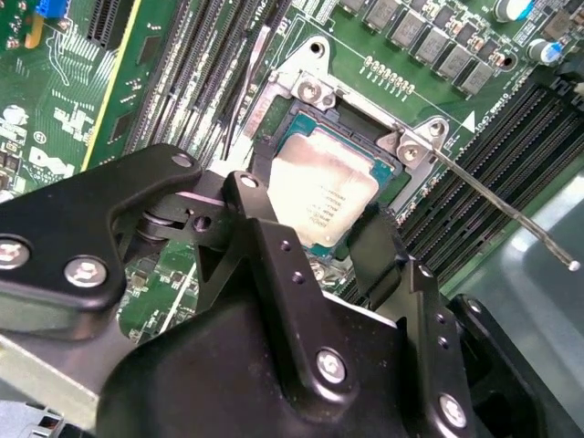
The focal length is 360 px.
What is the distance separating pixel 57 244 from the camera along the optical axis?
62 mm

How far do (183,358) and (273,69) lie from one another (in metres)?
0.109

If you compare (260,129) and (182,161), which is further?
(260,129)

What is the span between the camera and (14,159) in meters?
0.155

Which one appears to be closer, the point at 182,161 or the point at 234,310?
the point at 234,310

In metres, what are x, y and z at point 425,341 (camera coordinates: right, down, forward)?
(0.031, 0.028, 0.081)

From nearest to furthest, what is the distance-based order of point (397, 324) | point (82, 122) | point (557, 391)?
1. point (397, 324)
2. point (557, 391)
3. point (82, 122)

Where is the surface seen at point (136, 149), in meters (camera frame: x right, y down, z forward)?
(-0.063, -0.028, 0.148)

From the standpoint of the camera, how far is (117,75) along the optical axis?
0.106m

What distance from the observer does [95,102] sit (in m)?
0.143

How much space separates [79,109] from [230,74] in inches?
2.52

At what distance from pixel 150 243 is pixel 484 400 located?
99 mm

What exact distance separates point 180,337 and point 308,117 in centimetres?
10.0

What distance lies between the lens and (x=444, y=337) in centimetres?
8.7

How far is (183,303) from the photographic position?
19.5 centimetres

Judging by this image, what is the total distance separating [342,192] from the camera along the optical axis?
0.490ft

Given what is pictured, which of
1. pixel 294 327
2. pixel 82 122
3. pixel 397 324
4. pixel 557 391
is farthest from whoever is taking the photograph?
pixel 82 122

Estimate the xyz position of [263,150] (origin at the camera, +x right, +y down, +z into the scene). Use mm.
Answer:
(-10, -25, 136)

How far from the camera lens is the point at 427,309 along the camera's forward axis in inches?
3.71

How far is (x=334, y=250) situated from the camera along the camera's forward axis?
0.171 meters

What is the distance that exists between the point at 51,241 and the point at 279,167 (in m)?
0.094

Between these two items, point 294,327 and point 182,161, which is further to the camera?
point 182,161

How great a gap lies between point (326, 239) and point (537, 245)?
9.1 centimetres
